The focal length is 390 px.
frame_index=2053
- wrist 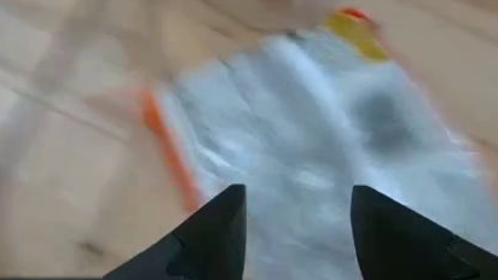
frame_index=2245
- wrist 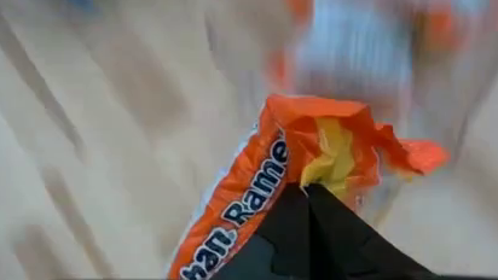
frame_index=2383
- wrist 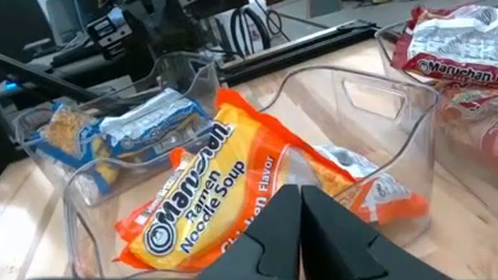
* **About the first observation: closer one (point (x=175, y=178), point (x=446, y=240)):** point (x=446, y=240)
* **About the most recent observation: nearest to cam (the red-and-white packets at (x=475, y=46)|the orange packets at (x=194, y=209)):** the orange packets
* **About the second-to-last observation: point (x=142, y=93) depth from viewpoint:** 31.6cm
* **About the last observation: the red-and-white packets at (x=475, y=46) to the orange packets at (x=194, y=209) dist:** 30.8cm
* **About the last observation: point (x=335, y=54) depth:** 76.1cm
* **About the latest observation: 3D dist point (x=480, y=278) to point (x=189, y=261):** 19.2cm
